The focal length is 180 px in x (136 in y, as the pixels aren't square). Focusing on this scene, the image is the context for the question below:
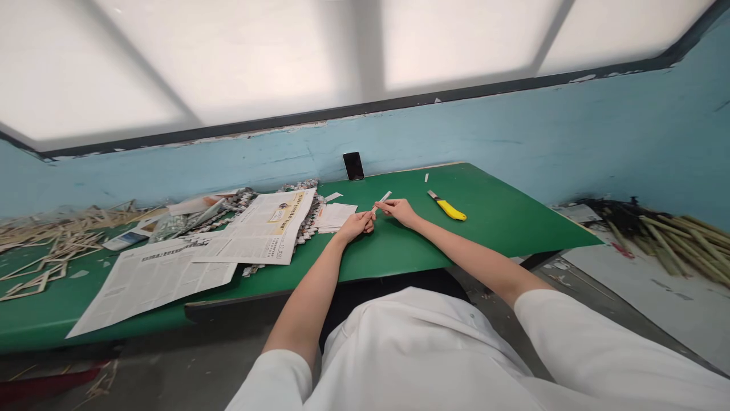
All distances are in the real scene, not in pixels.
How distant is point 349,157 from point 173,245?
0.767 metres

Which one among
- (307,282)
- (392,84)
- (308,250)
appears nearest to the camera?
(307,282)

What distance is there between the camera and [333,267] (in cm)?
42.5

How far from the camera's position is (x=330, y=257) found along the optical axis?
43.3cm

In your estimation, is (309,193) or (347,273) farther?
(309,193)

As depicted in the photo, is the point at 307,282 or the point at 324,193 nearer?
the point at 307,282

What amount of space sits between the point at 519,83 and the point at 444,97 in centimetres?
28.8

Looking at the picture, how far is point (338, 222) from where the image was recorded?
0.619 meters

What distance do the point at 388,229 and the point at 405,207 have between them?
110 mm

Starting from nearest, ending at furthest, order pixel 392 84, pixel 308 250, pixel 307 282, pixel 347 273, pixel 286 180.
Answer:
pixel 307 282, pixel 347 273, pixel 308 250, pixel 392 84, pixel 286 180

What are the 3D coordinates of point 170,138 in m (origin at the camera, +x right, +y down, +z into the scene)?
(-0.720, -0.336, 0.666)

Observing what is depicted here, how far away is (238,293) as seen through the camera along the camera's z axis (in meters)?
0.461

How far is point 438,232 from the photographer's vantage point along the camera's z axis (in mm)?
452

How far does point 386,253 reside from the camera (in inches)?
19.53

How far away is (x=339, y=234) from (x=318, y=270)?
0.124 meters

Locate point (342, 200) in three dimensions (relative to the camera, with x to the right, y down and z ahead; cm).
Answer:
(-7.7, -2.7, 72.5)

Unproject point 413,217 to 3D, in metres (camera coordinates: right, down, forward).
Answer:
(0.149, 0.045, 0.496)

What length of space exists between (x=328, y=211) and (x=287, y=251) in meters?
0.235

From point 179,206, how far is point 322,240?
2.225 feet

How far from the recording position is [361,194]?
75.3 cm

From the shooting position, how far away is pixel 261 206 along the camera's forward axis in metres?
0.699

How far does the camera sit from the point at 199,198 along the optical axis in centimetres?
77.4

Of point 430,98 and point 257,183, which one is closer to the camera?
point 430,98
